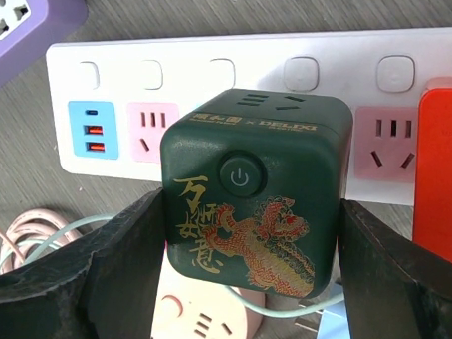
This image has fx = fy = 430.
<question>If this image were projected onto a thin translucent screen, which side of the long white plastic power strip at 369,69 would the dark green dragon-printed cube plug at 255,150 seem to be on, left or right, to someone standing beside the projector?</question>
<answer>left</answer>
<question>Moving from the dark green dragon-printed cube plug at 255,150 to the long white plastic power strip at 369,69, does the horizontal pixel coordinate increase?</question>
<answer>yes</answer>
<question>Measuring in pixels up from the bottom edge of the photo, is the dark green dragon-printed cube plug at 255,150 at a lesser height than the long white plastic power strip at 369,69?</question>
<answer>yes</answer>
<question>Moving straight at a fixed speed, which of the long white plastic power strip at 369,69 or the dark green dragon-printed cube plug at 255,150 would take the camera more seconds to touch?</question>
<answer>the long white plastic power strip</answer>
